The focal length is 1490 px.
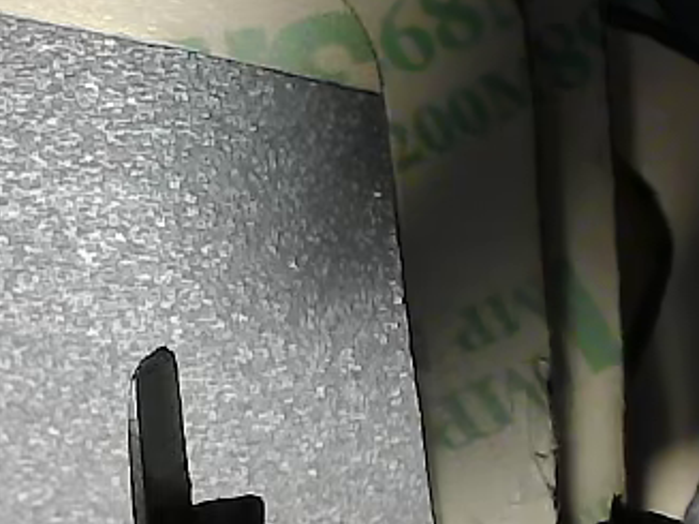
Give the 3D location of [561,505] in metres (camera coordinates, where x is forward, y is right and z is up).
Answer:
(0.128, 0.019, -0.022)

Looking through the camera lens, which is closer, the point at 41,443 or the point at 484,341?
the point at 484,341

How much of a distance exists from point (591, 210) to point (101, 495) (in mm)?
69

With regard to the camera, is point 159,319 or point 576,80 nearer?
point 576,80

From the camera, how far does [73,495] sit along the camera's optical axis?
0.514ft

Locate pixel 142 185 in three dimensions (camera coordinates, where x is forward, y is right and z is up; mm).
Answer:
(137, -19, 7)

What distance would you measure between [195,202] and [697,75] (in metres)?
0.05

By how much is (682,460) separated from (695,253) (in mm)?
22

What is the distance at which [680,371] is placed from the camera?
5.10 inches

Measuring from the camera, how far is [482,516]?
0.405ft

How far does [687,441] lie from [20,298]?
0.07 m

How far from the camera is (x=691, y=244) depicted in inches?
4.85

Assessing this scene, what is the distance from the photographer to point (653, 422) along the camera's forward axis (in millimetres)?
132

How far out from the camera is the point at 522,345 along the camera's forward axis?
11.4 cm

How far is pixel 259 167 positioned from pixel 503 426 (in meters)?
0.04

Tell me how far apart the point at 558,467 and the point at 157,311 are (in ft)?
0.14

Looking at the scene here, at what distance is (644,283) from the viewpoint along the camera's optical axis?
128 mm

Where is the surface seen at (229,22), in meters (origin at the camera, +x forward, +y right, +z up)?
(0.115, -0.009, 0.019)

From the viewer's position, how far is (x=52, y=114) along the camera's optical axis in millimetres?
134

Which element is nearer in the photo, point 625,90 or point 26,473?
point 625,90

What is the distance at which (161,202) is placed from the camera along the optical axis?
0.14 metres
